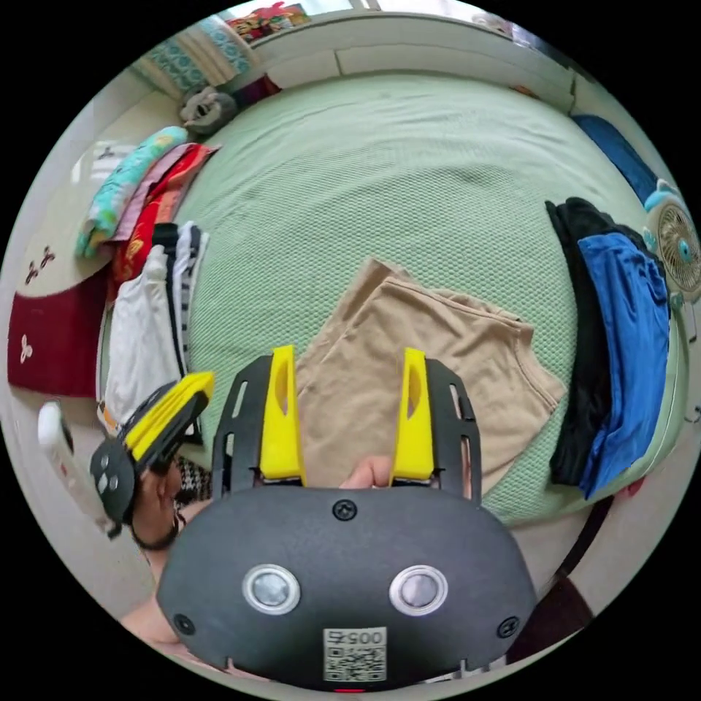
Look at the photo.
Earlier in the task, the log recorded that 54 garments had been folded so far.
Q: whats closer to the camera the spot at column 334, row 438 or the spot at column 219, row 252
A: spot at column 334, row 438
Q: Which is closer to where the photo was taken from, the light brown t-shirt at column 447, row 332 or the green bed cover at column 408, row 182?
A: light brown t-shirt
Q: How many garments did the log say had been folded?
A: 54 garments
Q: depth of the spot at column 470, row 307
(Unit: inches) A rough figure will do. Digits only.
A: 10
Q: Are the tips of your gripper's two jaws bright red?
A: No, they're yellow.
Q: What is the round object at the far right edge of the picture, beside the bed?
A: It is a small fan with a round grille.
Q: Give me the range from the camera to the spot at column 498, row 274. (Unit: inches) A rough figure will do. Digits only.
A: 10
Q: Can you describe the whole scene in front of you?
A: A bed with a textured green cover fills most of the view, and a beige garment lies on it in front of the gripper. Folded clothes and fabrics are piled along the left side, with black and blue garments on the right. A second gripper with yellow parts is held by a hand at the lower left.
